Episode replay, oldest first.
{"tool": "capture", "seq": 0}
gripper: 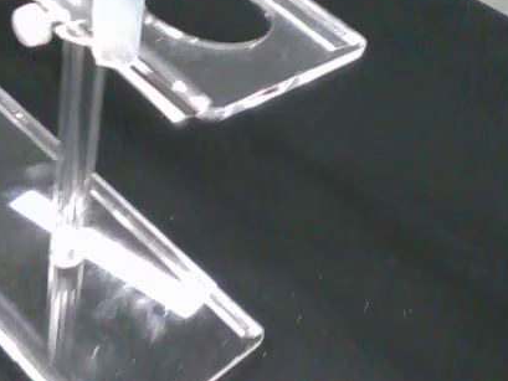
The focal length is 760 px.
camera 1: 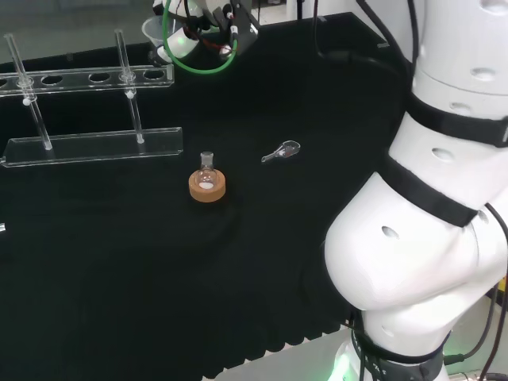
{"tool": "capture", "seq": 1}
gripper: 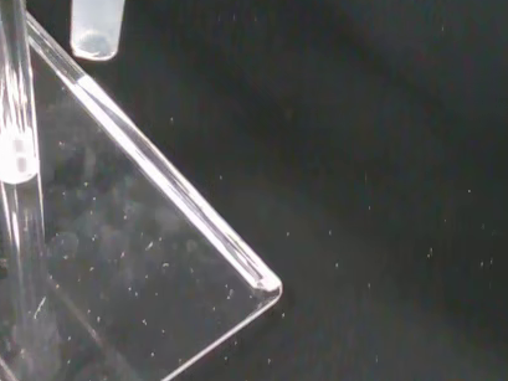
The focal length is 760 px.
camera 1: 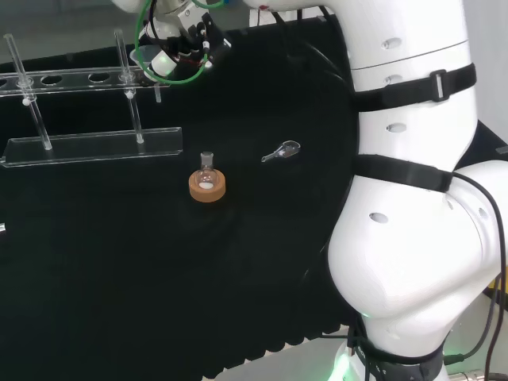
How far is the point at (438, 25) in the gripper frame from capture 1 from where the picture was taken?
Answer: 39.4 cm
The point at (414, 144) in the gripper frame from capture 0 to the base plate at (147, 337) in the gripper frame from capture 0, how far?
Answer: 25.6 cm
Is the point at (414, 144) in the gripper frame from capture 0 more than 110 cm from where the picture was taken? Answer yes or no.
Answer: no
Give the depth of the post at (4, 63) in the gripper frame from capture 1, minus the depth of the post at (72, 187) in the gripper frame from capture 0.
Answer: -11.4 cm
